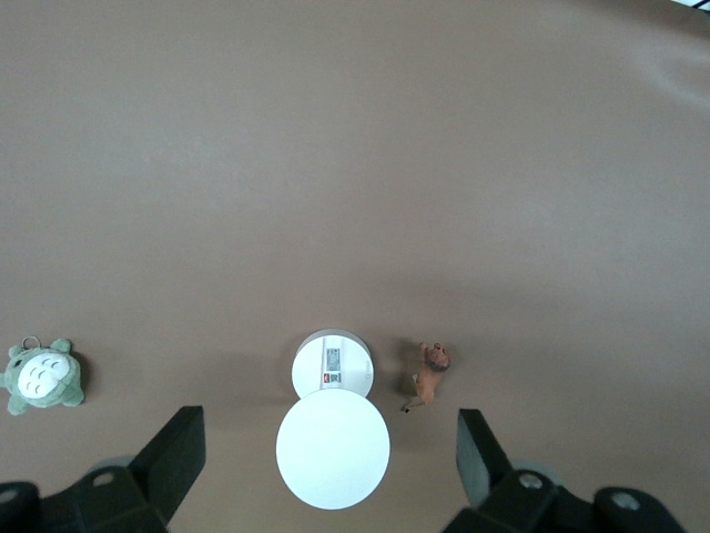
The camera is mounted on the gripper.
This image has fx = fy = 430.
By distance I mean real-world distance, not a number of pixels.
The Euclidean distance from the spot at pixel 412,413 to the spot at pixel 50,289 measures 564 millimetres.
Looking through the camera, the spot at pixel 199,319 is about 631 millimetres away.
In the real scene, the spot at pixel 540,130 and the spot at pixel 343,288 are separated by 369 millimetres, point to point.
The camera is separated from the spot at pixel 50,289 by 612 millimetres.
